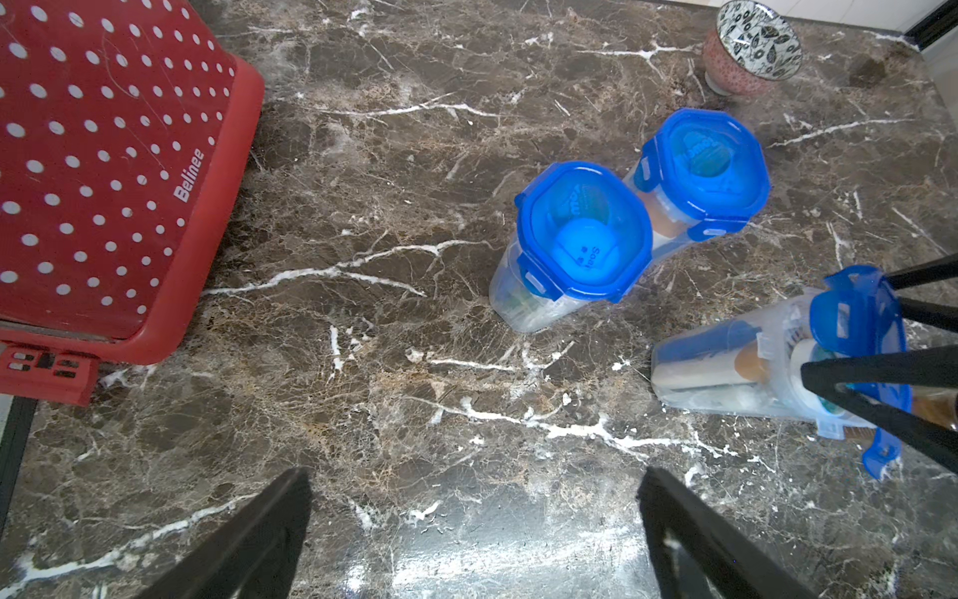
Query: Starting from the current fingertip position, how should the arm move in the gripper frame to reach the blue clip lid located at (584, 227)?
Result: Approximately 6.6 centimeters to the right, 3.3 centimeters up and 13.6 centimeters forward.
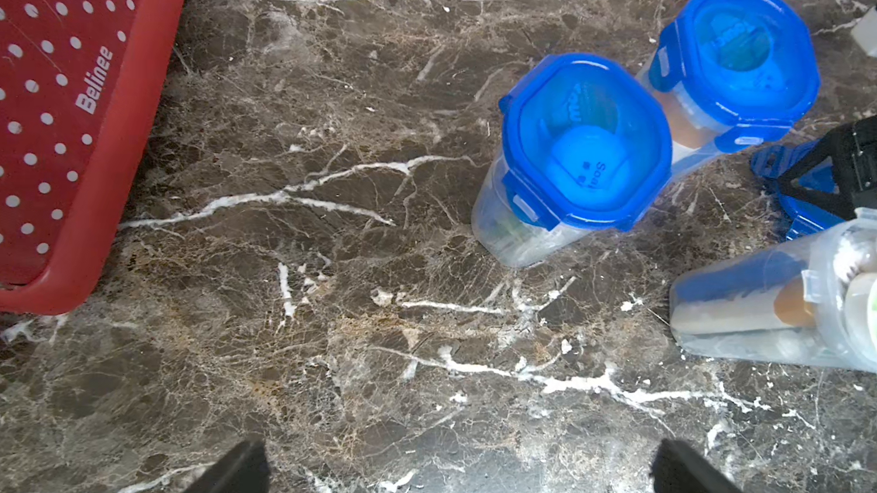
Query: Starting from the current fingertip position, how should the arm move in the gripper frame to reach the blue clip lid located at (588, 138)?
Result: Approximately 6.2 centimeters to the right, 4.5 centimeters up and 12.6 centimeters forward.
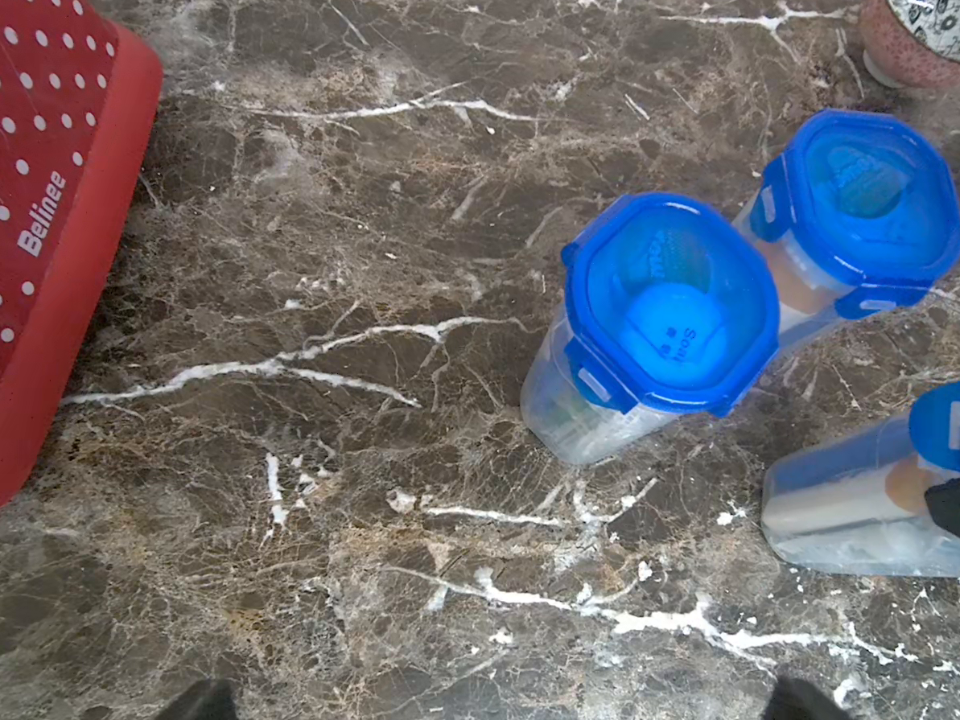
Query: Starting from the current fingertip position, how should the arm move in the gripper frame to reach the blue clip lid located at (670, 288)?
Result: Approximately 6.5 centimeters to the right, 3.3 centimeters up and 14.1 centimeters forward.
